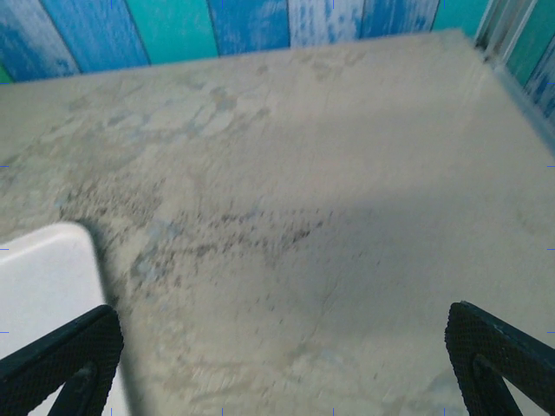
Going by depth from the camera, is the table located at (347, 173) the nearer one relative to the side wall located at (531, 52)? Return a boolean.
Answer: true
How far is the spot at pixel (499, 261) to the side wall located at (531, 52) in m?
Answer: About 0.305 m, straight-line.
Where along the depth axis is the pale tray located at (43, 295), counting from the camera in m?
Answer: 0.266 m.
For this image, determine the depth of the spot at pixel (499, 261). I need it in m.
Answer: 0.255 m.
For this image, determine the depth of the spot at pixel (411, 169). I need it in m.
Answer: Depth: 0.311 m.
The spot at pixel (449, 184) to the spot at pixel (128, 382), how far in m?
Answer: Close to 0.297 m.
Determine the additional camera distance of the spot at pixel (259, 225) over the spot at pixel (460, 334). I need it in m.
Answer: It's 0.202 m deeper.
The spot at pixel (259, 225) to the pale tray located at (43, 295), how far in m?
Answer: It's about 0.180 m.
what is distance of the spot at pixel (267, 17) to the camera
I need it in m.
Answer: Its depth is about 0.421 m.
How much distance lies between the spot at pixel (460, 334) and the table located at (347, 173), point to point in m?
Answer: Roughly 0.236 m.
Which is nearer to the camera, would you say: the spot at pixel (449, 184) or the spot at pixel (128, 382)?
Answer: The spot at pixel (128, 382), it seems.
